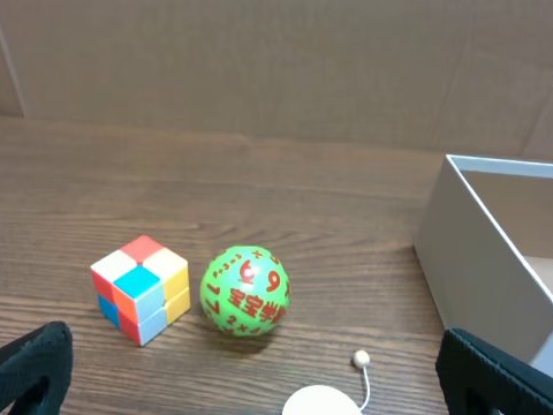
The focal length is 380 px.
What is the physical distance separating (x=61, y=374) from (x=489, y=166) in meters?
0.36

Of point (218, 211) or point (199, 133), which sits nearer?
point (218, 211)

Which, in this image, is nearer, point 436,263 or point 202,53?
point 436,263

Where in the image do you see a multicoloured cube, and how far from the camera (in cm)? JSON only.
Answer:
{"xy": [143, 287], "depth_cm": 24.6}

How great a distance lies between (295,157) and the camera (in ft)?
1.80

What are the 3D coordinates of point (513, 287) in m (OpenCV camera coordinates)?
(0.142, 0.048, 0.230)

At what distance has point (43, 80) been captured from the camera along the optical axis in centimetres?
55.7

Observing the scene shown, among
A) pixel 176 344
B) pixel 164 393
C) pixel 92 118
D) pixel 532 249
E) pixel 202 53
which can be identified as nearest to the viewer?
pixel 164 393

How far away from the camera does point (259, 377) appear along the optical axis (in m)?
0.25

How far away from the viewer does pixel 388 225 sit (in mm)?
421

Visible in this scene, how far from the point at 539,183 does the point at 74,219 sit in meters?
0.45

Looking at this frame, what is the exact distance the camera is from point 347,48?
1.726 feet

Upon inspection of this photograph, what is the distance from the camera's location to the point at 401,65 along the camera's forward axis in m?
0.54

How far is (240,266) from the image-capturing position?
250 mm

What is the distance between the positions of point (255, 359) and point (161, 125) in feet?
1.45

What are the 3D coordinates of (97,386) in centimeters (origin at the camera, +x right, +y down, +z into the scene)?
(-11.7, 11.7, 23.6)

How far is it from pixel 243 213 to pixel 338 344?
0.607 ft

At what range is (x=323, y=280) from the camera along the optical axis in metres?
0.34
